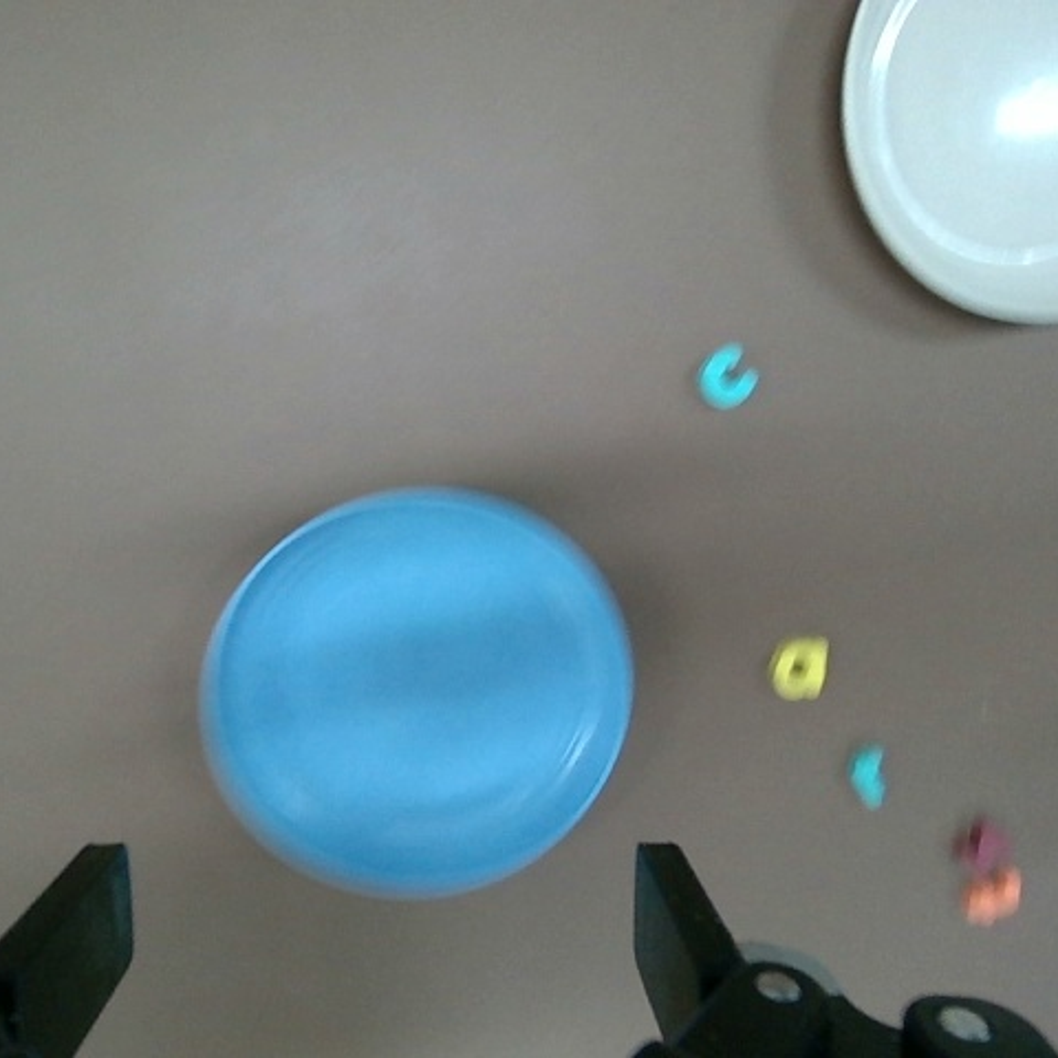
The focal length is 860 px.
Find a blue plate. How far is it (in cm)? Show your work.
Location: (419, 671)
Opposite edges: (203, 693), (631, 693)
Apparent size = 631 - 203 = 428 px
True size ~ 20.0 cm
Distance = focal length * true size / apparent size = 860 * 20.0 / 428 = 40.2 cm
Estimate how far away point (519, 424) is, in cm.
40.0
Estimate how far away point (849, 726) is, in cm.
44.3
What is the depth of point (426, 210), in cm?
37.8
